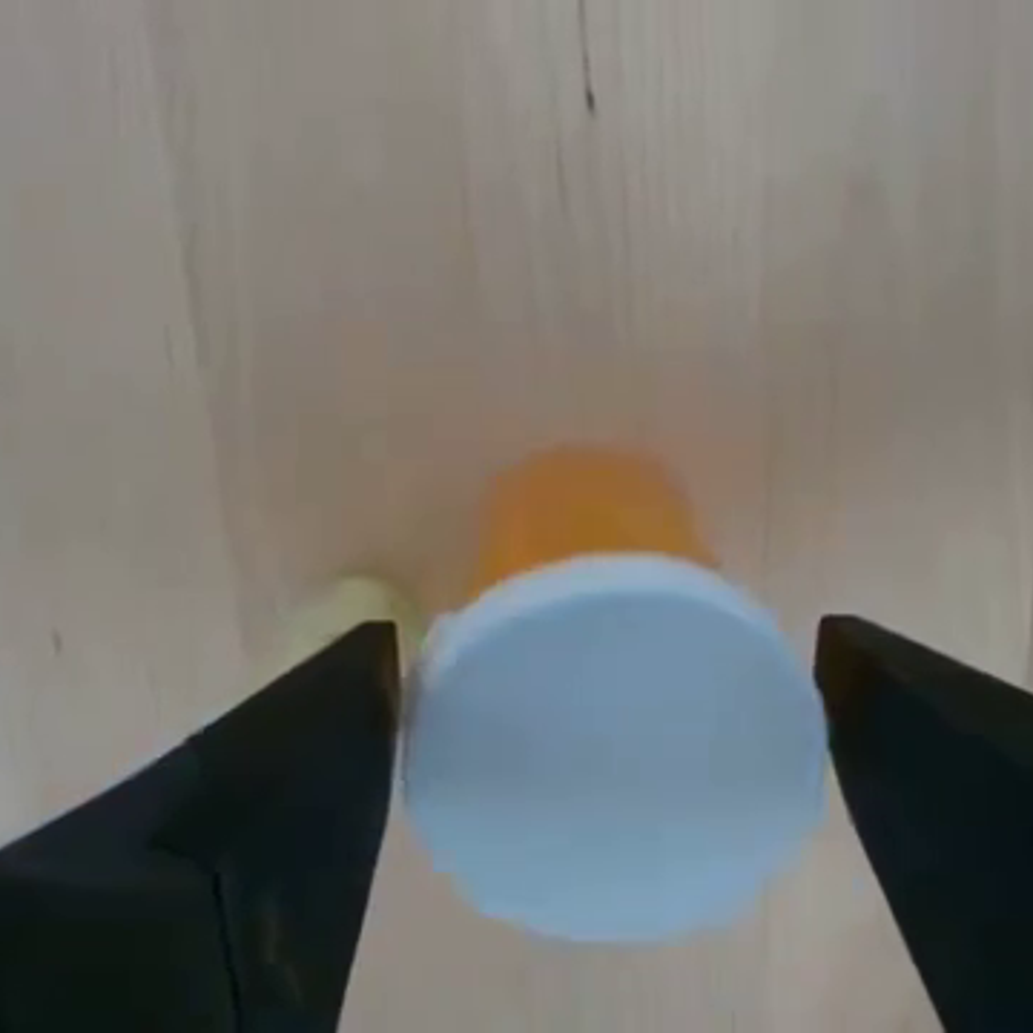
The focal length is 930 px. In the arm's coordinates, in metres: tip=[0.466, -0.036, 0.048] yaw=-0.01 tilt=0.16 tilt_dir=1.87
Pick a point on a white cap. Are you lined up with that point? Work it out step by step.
White cap: pixel (618, 747)
Where the gripper would land: (611, 663)
Gap right in the image ≈ 0.000 m
Gap up in the image ≈ -0.001 m
Image right, in the arm's axes = (cos(yaw), sin(yaw)) = (cos(-0.01), sin(-0.01)) = (1.000, -0.010)
Image up, in the arm's axes = (-sin(yaw), cos(yaw)) = (0.010, 1.000)
Move = gap right * image right + gap up * image up = 0.000 * (1.000, -0.010) + (-0.001) * (0.010, 1.000) = (0.000, -0.001) m
New position = tip + move = (0.466, -0.036) + (0.000, -0.001) = (0.466, -0.037) m
Length of the move = sqrt(0.000^2 + (-0.001)^2) = 0.001 m
Lined up (within 0.02 m)? 0.001 < 0.02, so yes
